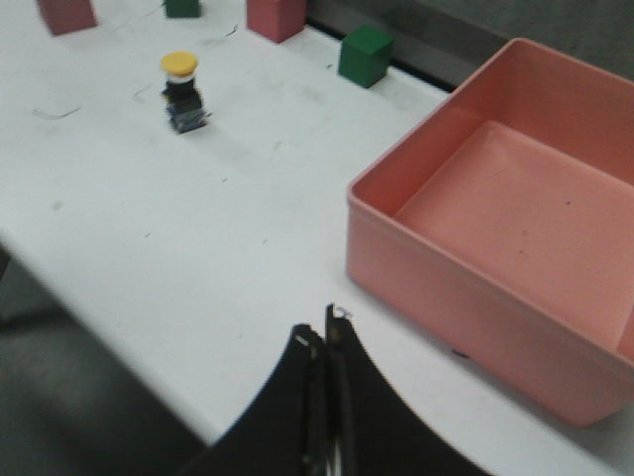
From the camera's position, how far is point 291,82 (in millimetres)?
628

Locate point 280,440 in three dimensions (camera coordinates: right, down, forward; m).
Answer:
(-0.005, 0.030, 0.068)

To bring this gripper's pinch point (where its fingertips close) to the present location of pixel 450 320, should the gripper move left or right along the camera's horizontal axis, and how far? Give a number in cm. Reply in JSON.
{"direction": "right", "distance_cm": 10.2}

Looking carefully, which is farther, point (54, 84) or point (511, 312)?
point (54, 84)

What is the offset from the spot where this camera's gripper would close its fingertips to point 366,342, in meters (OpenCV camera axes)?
(0.040, 0.063, 0.283)

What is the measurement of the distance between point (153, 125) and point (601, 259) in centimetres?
48.6

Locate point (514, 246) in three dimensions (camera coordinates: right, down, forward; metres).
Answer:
(0.192, 0.019, 0.470)

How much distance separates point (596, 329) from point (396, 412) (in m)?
0.42

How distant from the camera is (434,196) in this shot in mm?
504

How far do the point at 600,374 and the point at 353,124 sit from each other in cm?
37.1

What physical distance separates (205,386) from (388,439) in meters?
0.33

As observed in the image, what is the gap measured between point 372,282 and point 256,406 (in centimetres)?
33.9

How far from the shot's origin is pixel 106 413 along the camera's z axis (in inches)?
41.51

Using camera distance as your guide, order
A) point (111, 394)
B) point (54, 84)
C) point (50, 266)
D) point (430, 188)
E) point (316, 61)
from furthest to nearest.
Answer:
point (111, 394) > point (316, 61) > point (54, 84) > point (430, 188) > point (50, 266)

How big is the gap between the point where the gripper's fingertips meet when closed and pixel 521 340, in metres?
0.26

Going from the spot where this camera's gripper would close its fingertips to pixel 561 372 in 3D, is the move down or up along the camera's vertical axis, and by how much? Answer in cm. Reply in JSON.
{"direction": "down", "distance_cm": 6.6}

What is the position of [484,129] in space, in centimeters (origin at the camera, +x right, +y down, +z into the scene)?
(20.2, -11.4, 57.9)

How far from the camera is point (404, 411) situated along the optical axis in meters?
0.08

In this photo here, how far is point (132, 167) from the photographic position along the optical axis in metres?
0.51

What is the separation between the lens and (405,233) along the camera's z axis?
1.122ft

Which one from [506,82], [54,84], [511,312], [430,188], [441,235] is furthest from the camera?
[54,84]

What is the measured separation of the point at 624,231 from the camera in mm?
493

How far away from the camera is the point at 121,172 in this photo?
502mm

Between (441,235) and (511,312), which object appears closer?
(511,312)

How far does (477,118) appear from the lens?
0.55m

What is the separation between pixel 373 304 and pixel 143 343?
0.19 m

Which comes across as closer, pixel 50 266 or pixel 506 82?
pixel 50 266
